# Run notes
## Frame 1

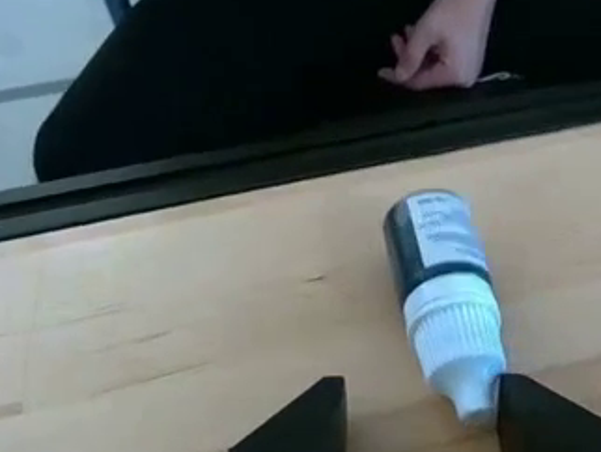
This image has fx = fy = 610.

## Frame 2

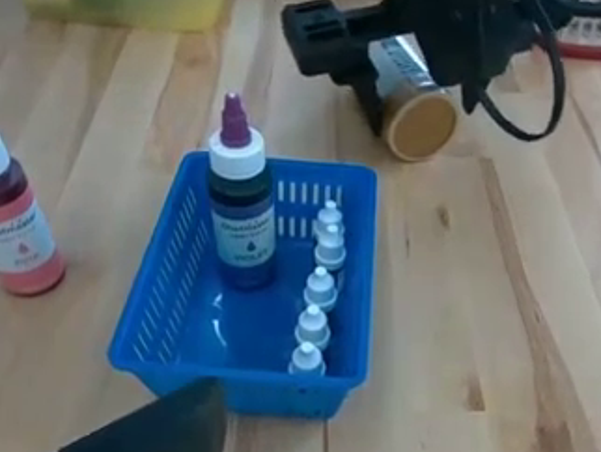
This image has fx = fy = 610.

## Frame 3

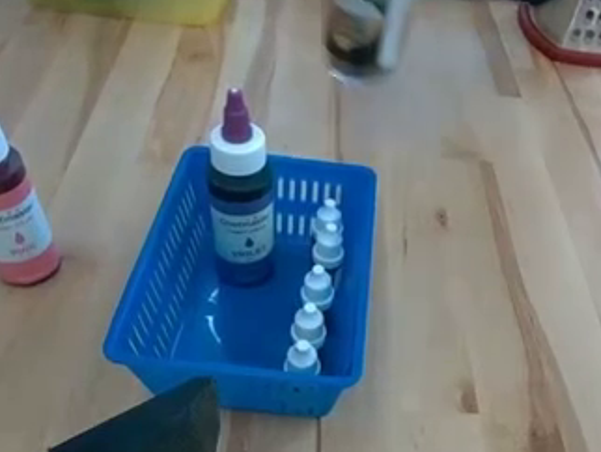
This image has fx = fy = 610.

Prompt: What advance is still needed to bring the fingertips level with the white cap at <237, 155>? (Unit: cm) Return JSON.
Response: {"result_cm": 21}

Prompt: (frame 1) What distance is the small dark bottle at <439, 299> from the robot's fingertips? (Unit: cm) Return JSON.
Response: {"result_cm": 2}

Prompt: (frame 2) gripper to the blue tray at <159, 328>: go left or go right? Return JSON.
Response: {"result": "left"}

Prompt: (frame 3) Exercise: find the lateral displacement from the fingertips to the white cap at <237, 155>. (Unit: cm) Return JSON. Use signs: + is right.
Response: {"right_cm": -8}

